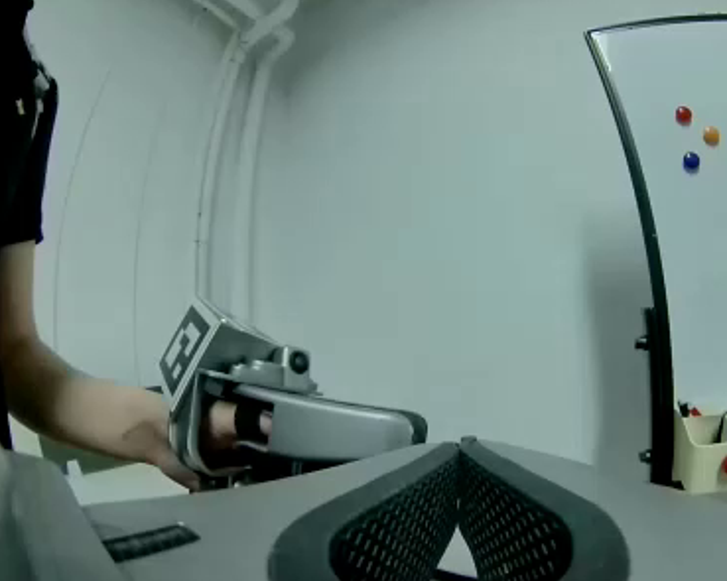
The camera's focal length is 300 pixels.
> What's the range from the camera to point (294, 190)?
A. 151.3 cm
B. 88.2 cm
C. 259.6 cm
A.
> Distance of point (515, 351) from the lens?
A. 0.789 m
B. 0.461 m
A.
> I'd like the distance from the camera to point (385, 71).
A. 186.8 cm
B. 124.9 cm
B.
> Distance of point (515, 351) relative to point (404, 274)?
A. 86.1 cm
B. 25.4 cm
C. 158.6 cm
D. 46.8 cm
D.
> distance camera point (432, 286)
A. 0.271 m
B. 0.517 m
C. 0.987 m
C.
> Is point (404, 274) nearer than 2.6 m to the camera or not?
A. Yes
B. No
A.
